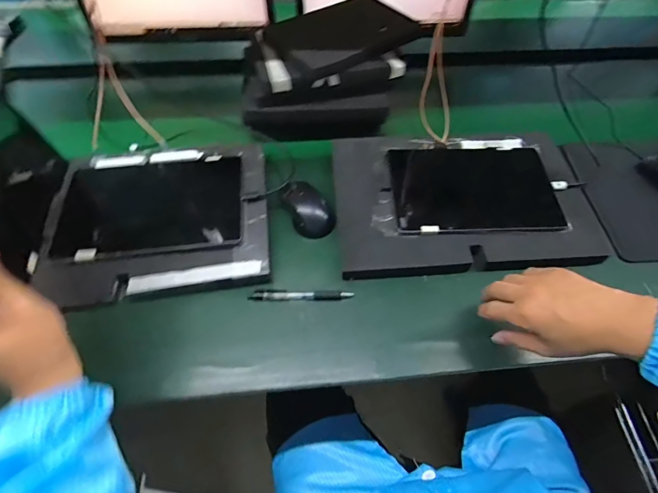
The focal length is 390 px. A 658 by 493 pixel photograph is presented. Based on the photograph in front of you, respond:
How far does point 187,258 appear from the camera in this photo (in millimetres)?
545

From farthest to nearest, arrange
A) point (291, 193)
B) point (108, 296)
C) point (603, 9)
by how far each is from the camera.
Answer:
point (603, 9)
point (291, 193)
point (108, 296)

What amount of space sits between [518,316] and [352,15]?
67.5cm

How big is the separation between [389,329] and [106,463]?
329 millimetres

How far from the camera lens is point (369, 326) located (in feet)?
1.696

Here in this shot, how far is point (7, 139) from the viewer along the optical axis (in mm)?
611

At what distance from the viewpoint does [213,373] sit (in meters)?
0.484

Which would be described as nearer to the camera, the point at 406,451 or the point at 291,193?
the point at 291,193

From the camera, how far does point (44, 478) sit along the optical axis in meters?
0.323

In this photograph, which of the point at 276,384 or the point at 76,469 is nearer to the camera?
the point at 76,469

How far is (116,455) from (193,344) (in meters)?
0.157

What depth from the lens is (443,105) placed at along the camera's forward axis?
641mm

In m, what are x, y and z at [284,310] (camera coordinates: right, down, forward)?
(-0.057, 0.086, 0.525)

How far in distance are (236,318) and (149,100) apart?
491 mm

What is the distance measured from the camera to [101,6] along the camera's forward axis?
764 mm

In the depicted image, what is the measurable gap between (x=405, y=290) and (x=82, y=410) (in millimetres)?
381

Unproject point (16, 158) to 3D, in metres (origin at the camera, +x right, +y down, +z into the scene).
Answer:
(-0.472, -0.133, 0.623)

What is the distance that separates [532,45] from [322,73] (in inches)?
48.79

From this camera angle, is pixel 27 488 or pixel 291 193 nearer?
pixel 27 488

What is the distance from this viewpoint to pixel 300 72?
611 mm

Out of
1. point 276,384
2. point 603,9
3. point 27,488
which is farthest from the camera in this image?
point 603,9

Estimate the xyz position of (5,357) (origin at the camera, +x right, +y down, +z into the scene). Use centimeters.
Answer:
(-26.0, 9.0, 33.2)

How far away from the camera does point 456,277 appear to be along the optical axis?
1.777ft
